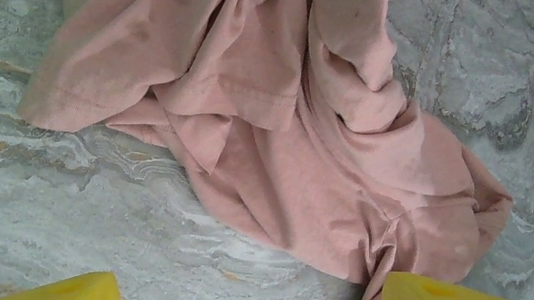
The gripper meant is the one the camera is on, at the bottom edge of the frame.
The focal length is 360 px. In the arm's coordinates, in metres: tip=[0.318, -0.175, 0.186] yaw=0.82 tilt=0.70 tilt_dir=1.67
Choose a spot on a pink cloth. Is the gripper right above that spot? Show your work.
Pink cloth: at (237, 51)
Spot straight below the gripper: (127, 223)
Offset right in the picture ~ 0.050 m
Offset up in the picture ~ 0.106 m
Picture right, in the arm's axes = (cos(yaw), sin(yaw)) = (cos(0.82), sin(0.82)) = (0.682, 0.731)
Picture up, in the arm's axes = (-sin(yaw), cos(yaw)) = (-0.731, 0.682)
Move = offset right * picture right + offset up * picture up = 0.050 * (0.682, 0.731) + 0.106 * (-0.731, 0.682) = (-0.043, 0.109) m
New position = tip + move = (0.318, -0.175) + (-0.043, 0.109) = (0.275, -0.066) m
Distance to move = sqrt((-0.043)**2 + 0.109**2) = 0.117 m
Lined up (within 0.02 m)? 0.117 >= 0.02, so no
